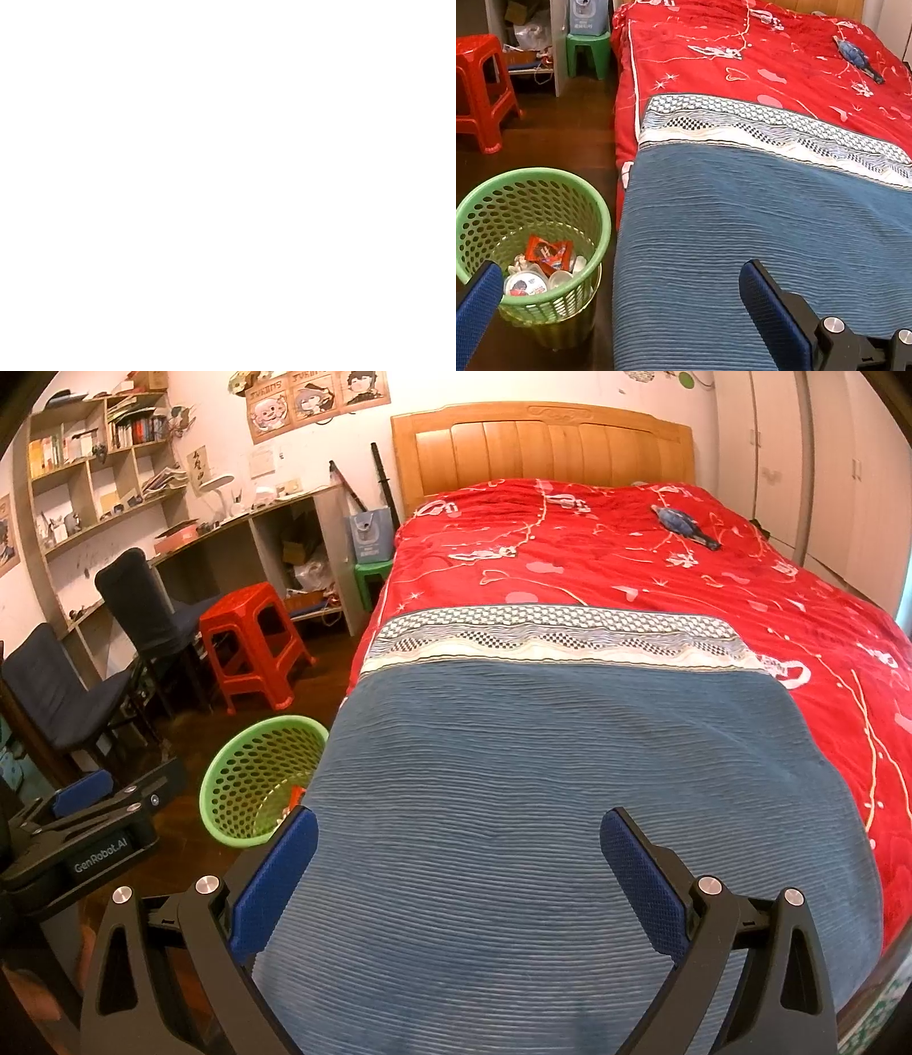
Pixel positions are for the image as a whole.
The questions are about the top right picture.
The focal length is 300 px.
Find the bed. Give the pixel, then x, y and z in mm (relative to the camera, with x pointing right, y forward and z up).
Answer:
[792, 120], at (228, 588, 129)

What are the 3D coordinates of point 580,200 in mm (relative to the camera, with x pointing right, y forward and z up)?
(-186, 525, -26)

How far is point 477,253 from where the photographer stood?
17.67 inches

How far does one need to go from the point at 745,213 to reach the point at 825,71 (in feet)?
3.27

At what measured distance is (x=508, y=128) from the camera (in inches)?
49.02

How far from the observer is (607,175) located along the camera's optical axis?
1.14 metres

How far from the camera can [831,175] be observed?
477 millimetres

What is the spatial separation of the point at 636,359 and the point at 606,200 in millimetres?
858

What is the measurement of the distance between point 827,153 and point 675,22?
890 mm

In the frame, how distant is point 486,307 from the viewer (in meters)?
0.08

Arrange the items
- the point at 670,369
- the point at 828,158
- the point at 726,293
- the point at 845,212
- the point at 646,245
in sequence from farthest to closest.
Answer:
the point at 828,158 > the point at 845,212 > the point at 646,245 > the point at 726,293 > the point at 670,369

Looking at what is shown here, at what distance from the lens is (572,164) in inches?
45.22

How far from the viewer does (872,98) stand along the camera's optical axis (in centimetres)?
91.7

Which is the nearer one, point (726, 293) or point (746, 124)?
point (726, 293)

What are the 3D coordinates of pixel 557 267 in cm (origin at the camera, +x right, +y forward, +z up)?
(-25.0, 56.0, -17.1)

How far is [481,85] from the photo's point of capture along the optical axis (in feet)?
3.13

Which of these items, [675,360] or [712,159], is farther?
[712,159]

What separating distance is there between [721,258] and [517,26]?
1.69 meters
